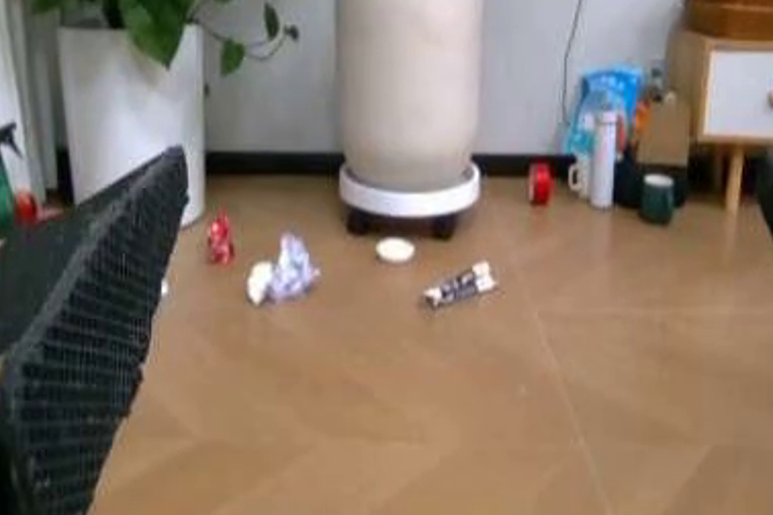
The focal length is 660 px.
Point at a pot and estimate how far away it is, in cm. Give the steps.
Pixel: (410, 37)
Edge pixels: (338, 84), (479, 87)
Apparent size = sqrt((479 - 338)^2 + (87 - 84)^2) = 141 px
Real size: about 36.6 cm
Distance = focal length * real size / apparent size = 660 * 36.6 / 141 = 171.3 cm
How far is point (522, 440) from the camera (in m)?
1.03
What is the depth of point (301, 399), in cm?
111.8
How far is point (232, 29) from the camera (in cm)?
214.1
